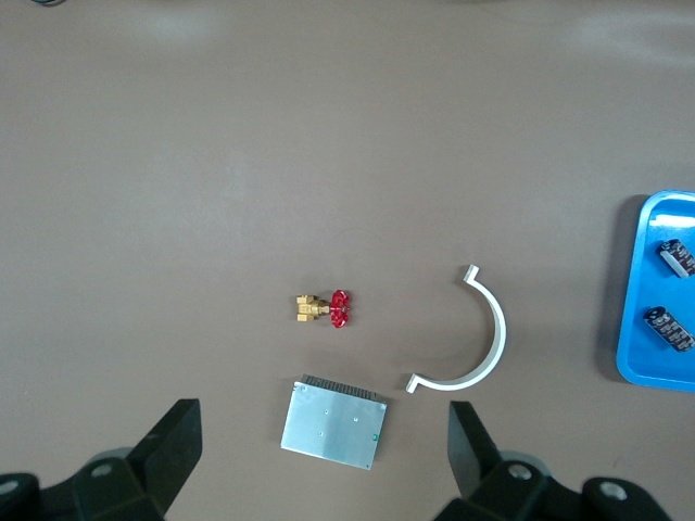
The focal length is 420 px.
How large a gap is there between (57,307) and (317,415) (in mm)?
423

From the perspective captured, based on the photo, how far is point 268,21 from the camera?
1.937ft

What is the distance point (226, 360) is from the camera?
619 millimetres

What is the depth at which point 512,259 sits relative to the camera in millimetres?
592

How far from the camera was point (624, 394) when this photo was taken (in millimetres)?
594

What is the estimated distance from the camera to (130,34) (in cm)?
60.1

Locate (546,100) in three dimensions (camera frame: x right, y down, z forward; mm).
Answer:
(271, -228, 578)

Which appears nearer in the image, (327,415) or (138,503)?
(138,503)

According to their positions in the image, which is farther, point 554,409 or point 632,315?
point 554,409

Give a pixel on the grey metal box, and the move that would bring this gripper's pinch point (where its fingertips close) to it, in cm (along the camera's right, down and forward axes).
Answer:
(333, 423), offset (-1.3, 15.5, 41.2)

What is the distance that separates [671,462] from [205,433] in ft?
2.213

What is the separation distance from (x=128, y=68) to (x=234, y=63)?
0.155 meters

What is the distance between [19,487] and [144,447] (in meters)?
0.028

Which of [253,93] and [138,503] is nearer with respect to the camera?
[138,503]

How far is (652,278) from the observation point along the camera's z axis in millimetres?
581

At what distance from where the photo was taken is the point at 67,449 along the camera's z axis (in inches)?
25.03

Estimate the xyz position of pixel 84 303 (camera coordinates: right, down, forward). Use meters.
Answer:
(-0.399, 0.057, 0.624)

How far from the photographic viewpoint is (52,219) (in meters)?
0.619
